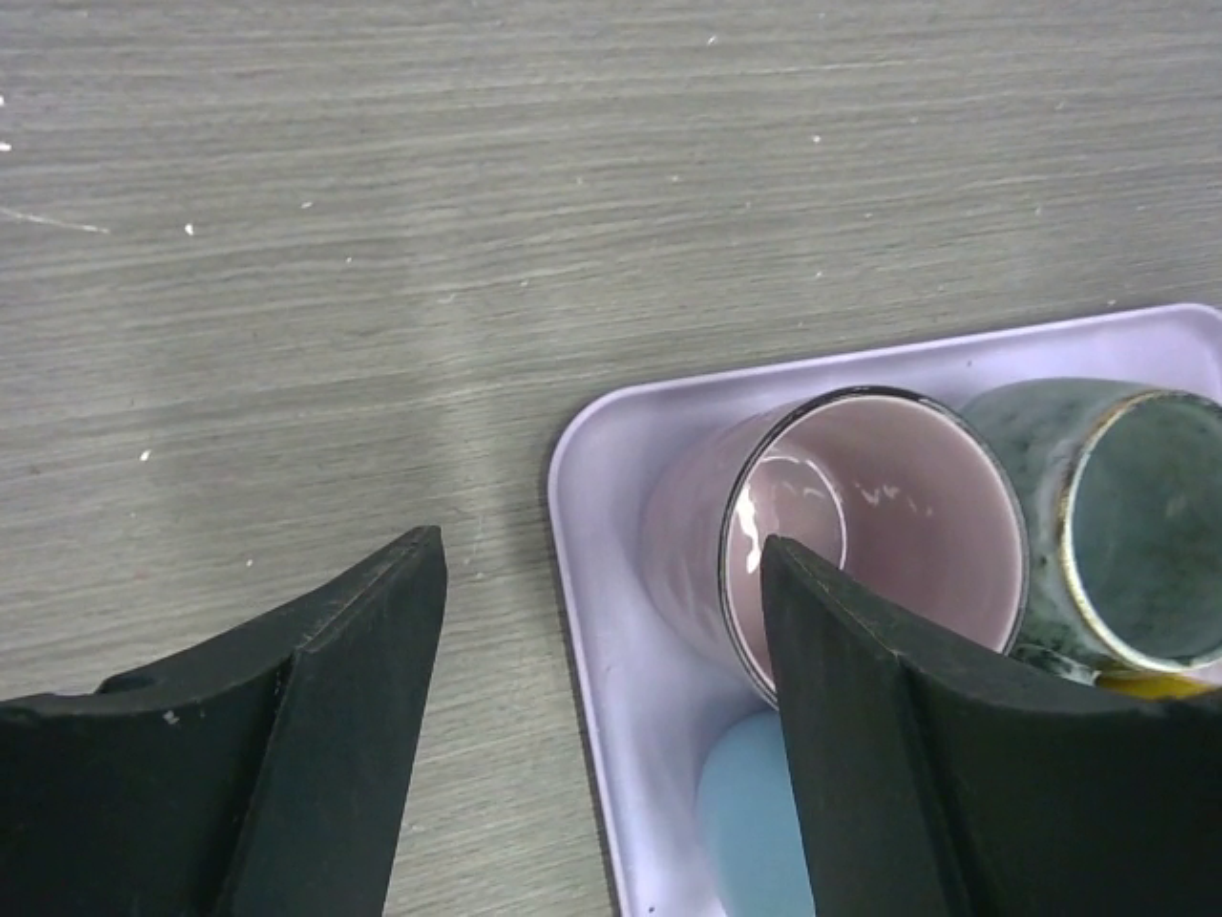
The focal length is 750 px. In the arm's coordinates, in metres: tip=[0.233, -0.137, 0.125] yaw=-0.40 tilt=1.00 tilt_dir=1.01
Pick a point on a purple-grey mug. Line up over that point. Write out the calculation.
Purple-grey mug: at (875, 476)
Going straight down, the gripper lands at: (525, 539)
Gap right in the image ≈ 0.104 m
Gap up in the image ≈ 0.021 m
Image right, in the arm's axes = (cos(yaw), sin(yaw)) = (cos(-0.40), sin(-0.40)) = (0.921, -0.389)
Image up, in the arm's axes = (-sin(yaw), cos(yaw)) = (0.389, 0.921)
Move = gap right × image right + gap up × image up = 0.104 × (0.921, -0.389) + 0.021 × (0.389, 0.921) = (0.104, -0.021) m
Goal = tip + move = (0.233, -0.137) + (0.104, -0.021) = (0.337, -0.158) m
Distance to move = √(0.104² + (-0.021)²) = 0.106 m
Lined up before the move (within 0.02 m)? 0.106 ≥ 0.02, so no
